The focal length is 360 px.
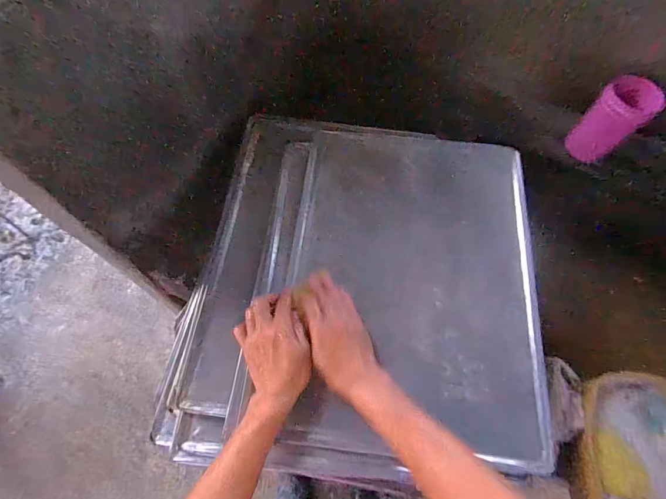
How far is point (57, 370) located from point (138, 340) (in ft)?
0.936

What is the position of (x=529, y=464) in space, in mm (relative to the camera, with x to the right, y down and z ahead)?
(215, 234, 395)

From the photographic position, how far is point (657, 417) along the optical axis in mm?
475

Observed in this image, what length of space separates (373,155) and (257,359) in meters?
0.360

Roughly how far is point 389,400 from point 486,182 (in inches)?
14.10

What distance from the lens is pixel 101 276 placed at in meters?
1.335

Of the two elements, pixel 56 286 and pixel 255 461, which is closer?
pixel 255 461

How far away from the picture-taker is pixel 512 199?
536 millimetres

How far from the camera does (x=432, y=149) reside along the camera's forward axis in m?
0.588

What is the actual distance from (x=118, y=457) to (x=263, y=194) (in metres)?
1.043

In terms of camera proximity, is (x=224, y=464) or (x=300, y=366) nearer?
(x=224, y=464)

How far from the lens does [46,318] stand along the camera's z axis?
1.264m

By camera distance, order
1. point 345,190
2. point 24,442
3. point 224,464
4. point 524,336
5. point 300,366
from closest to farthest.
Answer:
point 224,464
point 300,366
point 524,336
point 345,190
point 24,442

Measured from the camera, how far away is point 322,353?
0.408 meters

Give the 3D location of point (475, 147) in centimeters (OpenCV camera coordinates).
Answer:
(22.9, -16.4, 57.9)

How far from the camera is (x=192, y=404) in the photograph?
43.0cm

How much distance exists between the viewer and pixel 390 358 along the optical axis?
456 millimetres

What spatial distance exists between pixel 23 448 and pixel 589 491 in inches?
59.08

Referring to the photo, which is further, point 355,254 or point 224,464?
point 355,254

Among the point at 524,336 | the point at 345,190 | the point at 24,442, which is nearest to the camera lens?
the point at 524,336

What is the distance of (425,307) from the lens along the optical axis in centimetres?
48.0

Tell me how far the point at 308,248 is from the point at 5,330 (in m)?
1.337

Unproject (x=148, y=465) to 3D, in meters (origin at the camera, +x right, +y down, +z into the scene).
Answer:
(-0.555, 0.649, 1.088)
